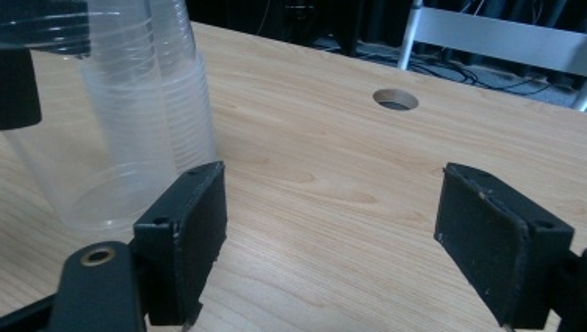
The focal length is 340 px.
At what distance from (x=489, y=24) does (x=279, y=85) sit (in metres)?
1.40

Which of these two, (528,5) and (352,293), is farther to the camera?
(528,5)

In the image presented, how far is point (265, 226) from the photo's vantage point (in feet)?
0.75

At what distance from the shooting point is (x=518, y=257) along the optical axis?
67 millimetres

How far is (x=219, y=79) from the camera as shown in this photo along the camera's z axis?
39.7 centimetres

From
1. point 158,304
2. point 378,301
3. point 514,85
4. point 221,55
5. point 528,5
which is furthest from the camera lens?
point 514,85

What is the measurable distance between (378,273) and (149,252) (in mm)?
164

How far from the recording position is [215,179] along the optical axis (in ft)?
0.30

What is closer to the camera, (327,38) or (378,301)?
(378,301)

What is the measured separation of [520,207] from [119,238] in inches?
8.52

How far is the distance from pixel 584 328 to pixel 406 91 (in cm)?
36.0

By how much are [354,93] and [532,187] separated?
0.20 meters

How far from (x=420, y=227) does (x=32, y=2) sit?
23.7 centimetres

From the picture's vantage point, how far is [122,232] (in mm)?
218

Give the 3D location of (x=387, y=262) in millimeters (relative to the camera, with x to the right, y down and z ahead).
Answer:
(58, 60, 210)

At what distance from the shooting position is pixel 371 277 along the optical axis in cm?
20.1

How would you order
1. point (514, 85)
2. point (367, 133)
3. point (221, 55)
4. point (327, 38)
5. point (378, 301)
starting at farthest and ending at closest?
point (327, 38)
point (514, 85)
point (221, 55)
point (367, 133)
point (378, 301)

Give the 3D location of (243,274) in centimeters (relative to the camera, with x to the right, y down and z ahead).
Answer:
(-2.9, 6.4, 20.0)

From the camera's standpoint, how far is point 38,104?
0.330ft

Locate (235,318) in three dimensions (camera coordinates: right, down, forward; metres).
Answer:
(-0.031, 0.081, 0.179)

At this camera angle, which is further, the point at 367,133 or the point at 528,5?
the point at 528,5

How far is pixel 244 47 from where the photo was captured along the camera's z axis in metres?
0.48

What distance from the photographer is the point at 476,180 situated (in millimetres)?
86
